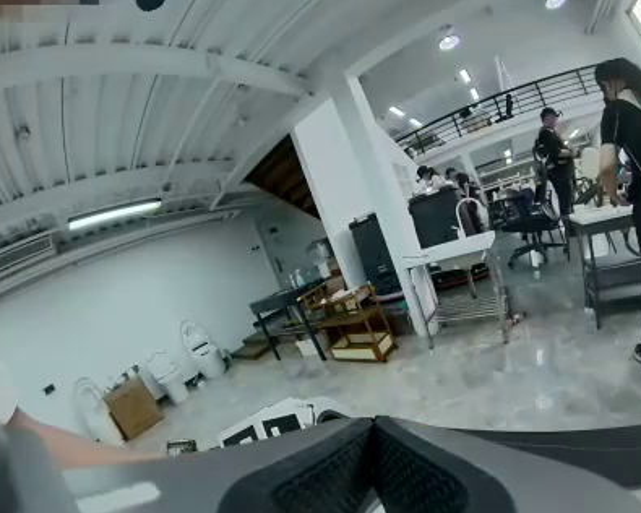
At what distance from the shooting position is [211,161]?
3435mm

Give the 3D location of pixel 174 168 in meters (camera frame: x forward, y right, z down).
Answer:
(3.072, -1.892, -1.162)

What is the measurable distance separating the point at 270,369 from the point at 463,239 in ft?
9.263

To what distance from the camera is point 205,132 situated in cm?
274.5

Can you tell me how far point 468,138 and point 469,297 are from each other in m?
5.882

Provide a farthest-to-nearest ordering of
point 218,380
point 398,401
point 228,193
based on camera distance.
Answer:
point 228,193
point 218,380
point 398,401

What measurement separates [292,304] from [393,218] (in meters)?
1.475

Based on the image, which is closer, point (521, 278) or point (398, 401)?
point (398, 401)

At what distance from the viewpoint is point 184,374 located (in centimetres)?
380.0

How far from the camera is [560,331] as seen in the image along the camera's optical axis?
1.178 metres

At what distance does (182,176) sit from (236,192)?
5.208ft

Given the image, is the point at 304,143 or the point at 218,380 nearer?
the point at 304,143

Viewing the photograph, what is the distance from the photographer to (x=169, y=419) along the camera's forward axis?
272.0 cm

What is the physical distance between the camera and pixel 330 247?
4.356 metres

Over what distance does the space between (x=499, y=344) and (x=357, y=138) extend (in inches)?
83.99

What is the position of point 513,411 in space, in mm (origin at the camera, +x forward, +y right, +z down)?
(859, 983, 792)

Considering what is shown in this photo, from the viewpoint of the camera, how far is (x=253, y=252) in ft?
17.635

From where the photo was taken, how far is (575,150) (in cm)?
194.3

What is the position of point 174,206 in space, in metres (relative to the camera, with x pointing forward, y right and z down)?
(4.323, -2.616, -0.929)

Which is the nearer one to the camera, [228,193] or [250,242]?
[228,193]

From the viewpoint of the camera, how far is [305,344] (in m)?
2.951

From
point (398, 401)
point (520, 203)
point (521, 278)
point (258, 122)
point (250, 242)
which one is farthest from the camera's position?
point (250, 242)

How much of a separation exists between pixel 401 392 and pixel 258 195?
180.98 inches
